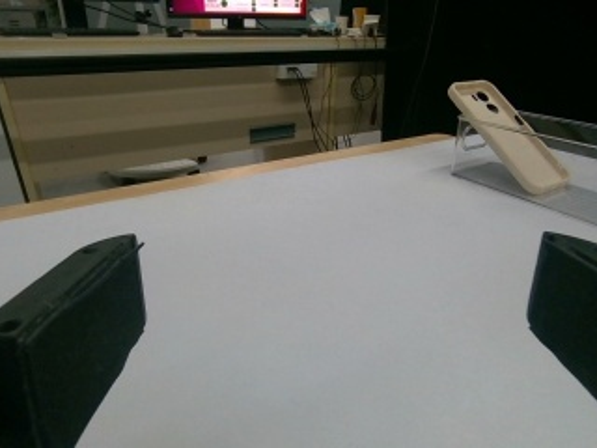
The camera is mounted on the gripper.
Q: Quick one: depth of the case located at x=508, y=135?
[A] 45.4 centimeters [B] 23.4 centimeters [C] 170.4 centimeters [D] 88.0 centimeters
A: A
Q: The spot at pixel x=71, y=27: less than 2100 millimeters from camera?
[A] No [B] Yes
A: B
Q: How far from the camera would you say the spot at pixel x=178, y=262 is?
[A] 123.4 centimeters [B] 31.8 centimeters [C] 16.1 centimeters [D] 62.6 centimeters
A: B
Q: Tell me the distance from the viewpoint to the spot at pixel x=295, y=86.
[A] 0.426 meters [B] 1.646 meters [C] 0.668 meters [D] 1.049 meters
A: B
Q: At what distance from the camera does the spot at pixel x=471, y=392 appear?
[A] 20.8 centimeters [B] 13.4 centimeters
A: A
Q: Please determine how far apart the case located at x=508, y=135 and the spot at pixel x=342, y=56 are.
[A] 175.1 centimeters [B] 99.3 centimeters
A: B
